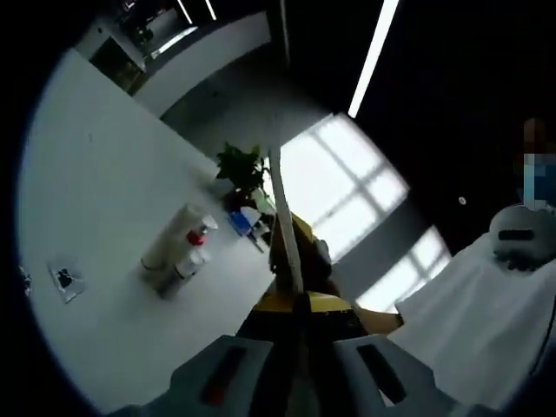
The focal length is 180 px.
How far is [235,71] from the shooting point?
2465 millimetres

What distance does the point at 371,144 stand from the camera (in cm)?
251.1

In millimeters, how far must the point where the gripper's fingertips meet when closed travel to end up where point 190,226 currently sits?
205

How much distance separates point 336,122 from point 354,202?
4.202 ft

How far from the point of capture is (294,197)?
2.447 m

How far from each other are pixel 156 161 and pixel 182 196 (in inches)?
7.47

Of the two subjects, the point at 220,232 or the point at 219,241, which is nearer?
the point at 219,241

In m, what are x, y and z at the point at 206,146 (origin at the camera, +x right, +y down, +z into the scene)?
(-1.372, -1.036, 2.438)

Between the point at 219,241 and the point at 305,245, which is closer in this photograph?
the point at 305,245

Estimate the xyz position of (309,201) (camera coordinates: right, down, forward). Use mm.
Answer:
(180, -174, 2441)

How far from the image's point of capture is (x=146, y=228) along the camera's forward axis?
1.048ft

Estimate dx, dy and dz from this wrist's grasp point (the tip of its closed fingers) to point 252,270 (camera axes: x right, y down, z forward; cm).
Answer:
(-18.3, 18.8, 61.6)

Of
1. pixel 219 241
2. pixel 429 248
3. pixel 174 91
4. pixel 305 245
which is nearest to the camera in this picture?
pixel 305 245

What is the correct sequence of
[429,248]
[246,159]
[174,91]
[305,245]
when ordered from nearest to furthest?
[305,245] < [246,159] < [174,91] < [429,248]

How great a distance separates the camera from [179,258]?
0.857 feet

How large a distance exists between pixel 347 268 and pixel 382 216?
2.903ft

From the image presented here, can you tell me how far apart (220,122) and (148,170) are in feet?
8.164

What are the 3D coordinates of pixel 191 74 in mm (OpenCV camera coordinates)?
(-1470, -1965, 1699)

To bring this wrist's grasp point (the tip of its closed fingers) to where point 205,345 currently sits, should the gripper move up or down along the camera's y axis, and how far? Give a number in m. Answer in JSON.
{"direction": "down", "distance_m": 0.196}

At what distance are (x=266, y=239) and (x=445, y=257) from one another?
2.975 m

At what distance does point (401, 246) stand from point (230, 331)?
2.636m

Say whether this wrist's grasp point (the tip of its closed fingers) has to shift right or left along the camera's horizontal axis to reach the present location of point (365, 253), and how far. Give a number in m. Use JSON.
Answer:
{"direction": "right", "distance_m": 0.946}

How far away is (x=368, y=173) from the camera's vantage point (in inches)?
97.36

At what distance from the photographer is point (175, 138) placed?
35.89 inches

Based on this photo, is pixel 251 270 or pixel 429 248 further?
pixel 429 248

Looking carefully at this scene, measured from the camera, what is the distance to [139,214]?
1.045 ft

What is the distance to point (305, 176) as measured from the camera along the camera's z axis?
2.470m
